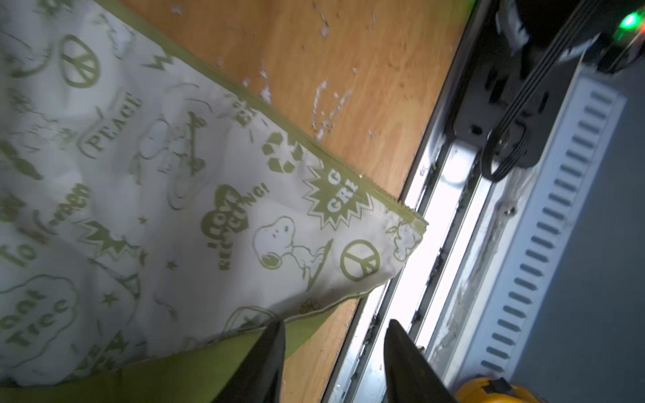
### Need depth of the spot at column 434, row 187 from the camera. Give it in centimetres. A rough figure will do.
18

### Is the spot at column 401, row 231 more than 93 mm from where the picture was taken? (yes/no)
yes

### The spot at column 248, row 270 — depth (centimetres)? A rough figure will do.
15

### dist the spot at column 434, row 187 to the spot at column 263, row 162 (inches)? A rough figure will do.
5

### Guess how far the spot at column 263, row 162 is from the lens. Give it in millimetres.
167

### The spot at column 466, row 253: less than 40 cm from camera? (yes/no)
yes

